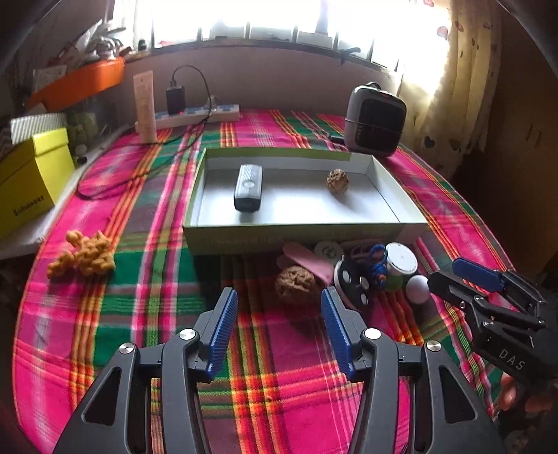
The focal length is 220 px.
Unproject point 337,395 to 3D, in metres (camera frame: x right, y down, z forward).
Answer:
(0.040, 0.107, 0.113)

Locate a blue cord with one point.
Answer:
(378, 261)

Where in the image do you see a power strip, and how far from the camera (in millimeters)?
(199, 114), 398 millimeters

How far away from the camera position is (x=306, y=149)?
10.63 inches

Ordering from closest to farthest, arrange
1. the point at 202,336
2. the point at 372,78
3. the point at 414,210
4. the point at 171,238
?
the point at 202,336 < the point at 171,238 < the point at 414,210 < the point at 372,78

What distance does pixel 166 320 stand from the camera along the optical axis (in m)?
0.14

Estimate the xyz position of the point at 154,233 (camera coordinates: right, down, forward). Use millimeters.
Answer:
(-125, -4, 191)

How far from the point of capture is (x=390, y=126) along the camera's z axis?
1.058 feet

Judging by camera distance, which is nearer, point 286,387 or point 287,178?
point 286,387

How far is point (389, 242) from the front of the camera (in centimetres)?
20.2

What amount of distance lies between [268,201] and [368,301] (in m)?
0.15

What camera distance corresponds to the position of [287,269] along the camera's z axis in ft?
0.51

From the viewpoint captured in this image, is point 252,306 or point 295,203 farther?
point 295,203

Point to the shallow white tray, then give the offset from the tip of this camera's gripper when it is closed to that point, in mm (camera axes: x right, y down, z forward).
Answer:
(400, 205), offset (152, -75, 106)

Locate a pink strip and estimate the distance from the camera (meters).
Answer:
(308, 261), 0.161 meters

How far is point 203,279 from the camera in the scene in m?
0.17

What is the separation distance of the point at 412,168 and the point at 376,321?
0.38 meters

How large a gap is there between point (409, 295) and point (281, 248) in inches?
4.90

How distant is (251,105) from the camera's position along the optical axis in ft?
1.80

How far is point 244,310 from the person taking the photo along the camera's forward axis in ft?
0.50

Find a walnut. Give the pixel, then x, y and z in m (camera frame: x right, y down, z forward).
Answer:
(295, 284), at (0.012, 0.033, 0.147)

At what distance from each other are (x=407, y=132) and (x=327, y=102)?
0.36 metres
